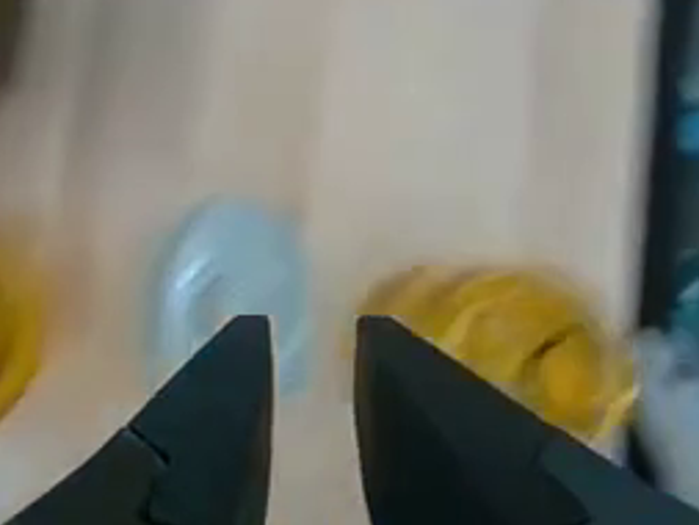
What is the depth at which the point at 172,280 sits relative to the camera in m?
0.313

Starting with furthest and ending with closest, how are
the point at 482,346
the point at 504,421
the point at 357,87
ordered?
the point at 357,87
the point at 482,346
the point at 504,421

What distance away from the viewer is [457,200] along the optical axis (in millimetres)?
356

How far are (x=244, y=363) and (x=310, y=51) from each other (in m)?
0.261

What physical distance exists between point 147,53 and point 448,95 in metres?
0.119

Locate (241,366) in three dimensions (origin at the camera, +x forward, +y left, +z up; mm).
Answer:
(88, 11, -10)

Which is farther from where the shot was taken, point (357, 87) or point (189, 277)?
point (357, 87)

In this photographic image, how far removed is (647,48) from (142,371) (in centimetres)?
24.8

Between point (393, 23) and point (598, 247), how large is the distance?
0.407 feet

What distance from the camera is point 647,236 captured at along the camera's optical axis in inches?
15.19

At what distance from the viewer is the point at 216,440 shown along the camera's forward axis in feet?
0.235

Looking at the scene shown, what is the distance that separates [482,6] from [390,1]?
0.040m

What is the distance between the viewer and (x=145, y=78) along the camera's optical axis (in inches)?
12.25

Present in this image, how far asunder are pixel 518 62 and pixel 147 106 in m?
0.152

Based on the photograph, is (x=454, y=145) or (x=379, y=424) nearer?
(x=379, y=424)

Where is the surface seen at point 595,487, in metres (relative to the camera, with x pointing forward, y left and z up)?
(0.069, -0.018, -0.016)

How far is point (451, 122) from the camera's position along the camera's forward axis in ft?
1.167

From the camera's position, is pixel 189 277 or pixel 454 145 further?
pixel 454 145

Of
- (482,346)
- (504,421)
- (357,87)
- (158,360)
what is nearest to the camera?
(504,421)

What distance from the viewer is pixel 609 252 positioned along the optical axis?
0.381 m

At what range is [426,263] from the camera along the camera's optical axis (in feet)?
1.151

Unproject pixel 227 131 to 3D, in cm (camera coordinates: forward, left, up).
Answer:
(32.2, 4.5, 4.8)

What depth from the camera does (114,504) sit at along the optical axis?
61 millimetres
